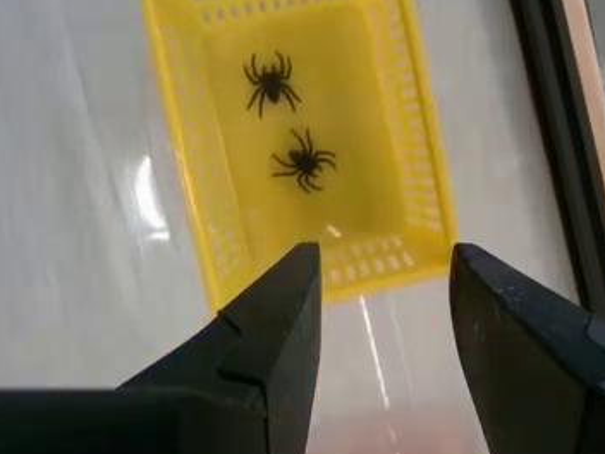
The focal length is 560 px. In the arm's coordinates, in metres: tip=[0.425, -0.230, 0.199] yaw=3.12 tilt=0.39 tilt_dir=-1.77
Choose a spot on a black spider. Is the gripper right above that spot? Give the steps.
Black spider: at (305, 164)
Where the gripper would land: (341, 224)
Gap right in the image ~ -0.019 m
Gap up in the image ~ 0.032 m
Image right, in the arm's axes = (cos(yaw), sin(yaw)) = (cos(3.12), sin(3.12)) = (-1.000, 0.022)
Image up, in the arm's axes = (-sin(yaw), cos(yaw)) = (-0.022, -1.000)
Move = gap right * image right + gap up * image up = -0.019 * (-1.000, 0.022) + 0.032 * (-0.022, -1.000) = (0.018, -0.032) m
New position = tip + move = (0.425, -0.230) + (0.018, -0.032) = (0.443, -0.262) m
Distance to move = sqrt(0.018**2 + (-0.032)**2) = 0.037 m
Lined up (within 0.02 m)? 0.037 >= 0.02, so no
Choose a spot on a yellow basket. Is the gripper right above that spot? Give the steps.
Yellow basket: at (293, 18)
Where the gripper would land: (341, 224)
Gap right in the image ~ -0.025 m
Gap up in the image ~ 0.105 m
Image right, in the arm's axes = (cos(yaw), sin(yaw)) = (cos(3.12), sin(3.12)) = (-1.000, 0.022)
Image up, in the arm's axes = (-sin(yaw), cos(yaw)) = (-0.022, -1.000)
Move = gap right * image right + gap up * image up = -0.025 * (-1.000, 0.022) + 0.105 * (-0.022, -1.000) = (0.023, -0.106) m
New position = tip + move = (0.425, -0.230) + (0.023, -0.106) = (0.448, -0.336) m
Distance to move = sqrt(0.023**2 + (-0.106)**2) = 0.108 m
Lined up (within 0.02 m)? 0.108 >= 0.02, so no
